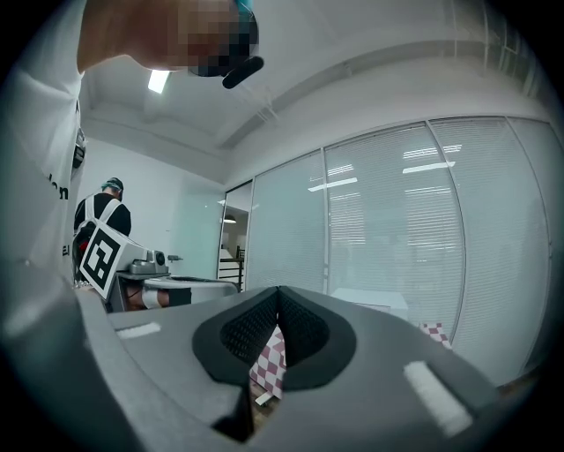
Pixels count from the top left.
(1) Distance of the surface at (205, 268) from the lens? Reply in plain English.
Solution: 7.5 ft or so.
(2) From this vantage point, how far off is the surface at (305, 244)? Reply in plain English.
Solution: It's roughly 4.4 ft from the lens.
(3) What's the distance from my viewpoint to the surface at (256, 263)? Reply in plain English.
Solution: It's about 5.8 ft away.
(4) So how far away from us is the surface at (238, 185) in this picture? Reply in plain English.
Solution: Approximately 8.0 ft.
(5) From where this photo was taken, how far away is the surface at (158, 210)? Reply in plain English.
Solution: It's about 5.7 ft away.
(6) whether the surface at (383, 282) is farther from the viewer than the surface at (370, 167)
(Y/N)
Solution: N
